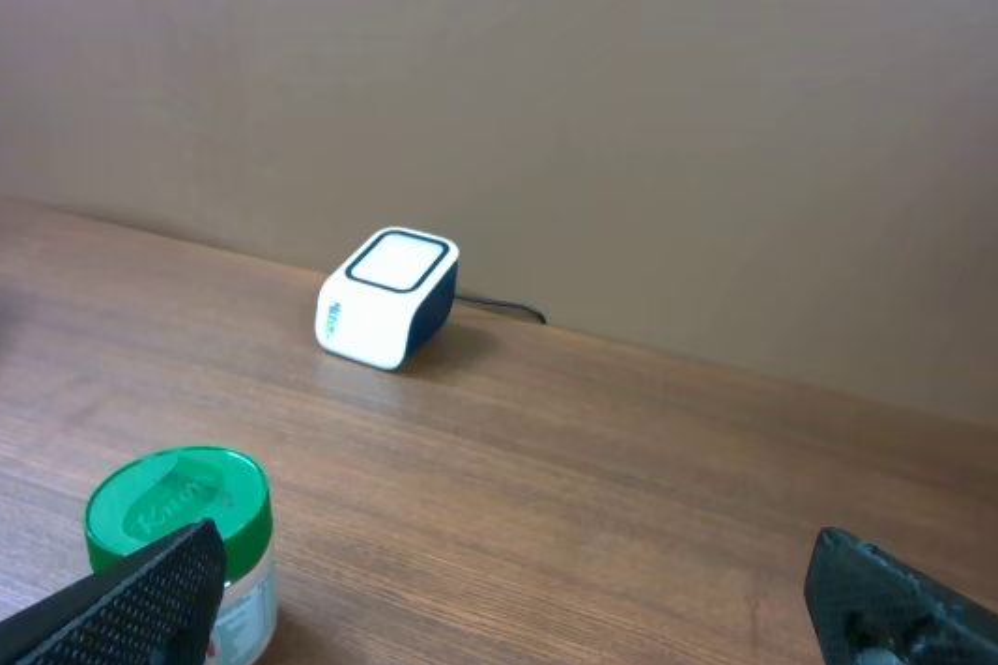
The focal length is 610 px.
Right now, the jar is 204 mm from the gripper tips.
